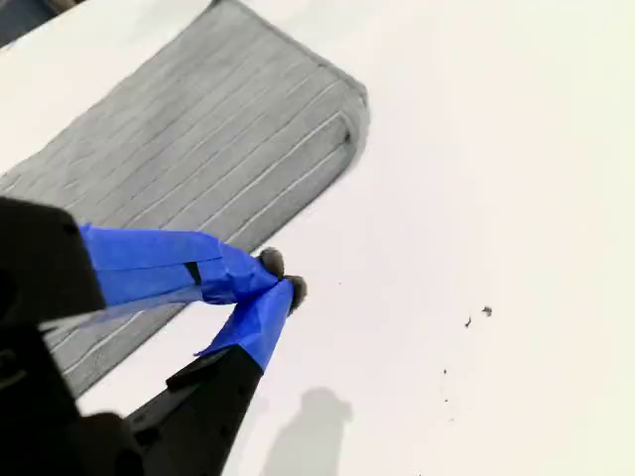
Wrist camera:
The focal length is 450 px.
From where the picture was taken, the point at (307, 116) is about 10.3 in away.
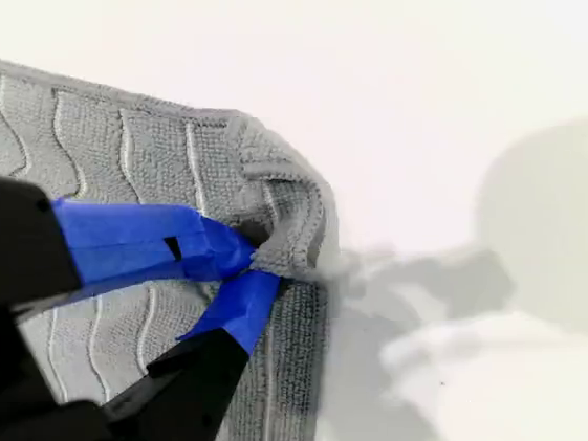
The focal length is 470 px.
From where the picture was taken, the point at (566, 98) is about 4.0 in away.
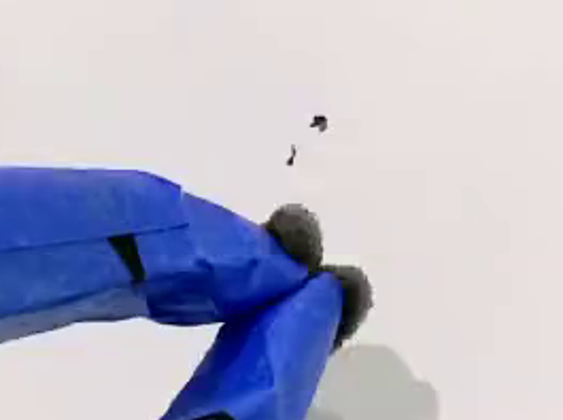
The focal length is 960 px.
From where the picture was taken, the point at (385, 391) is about 6.3 in away.
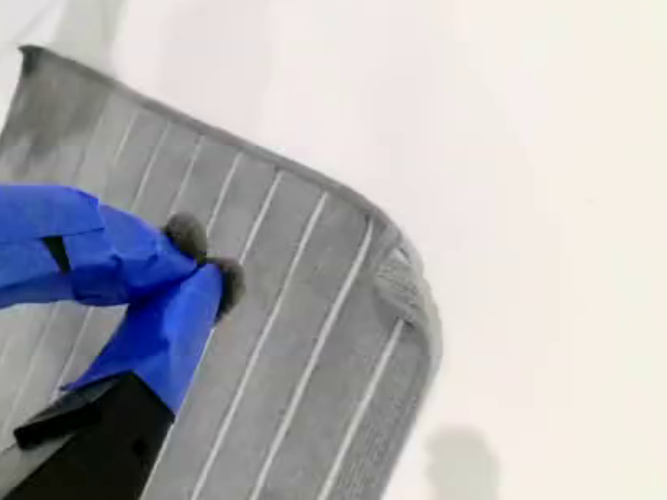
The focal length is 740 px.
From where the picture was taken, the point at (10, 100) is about 14.6 in away.
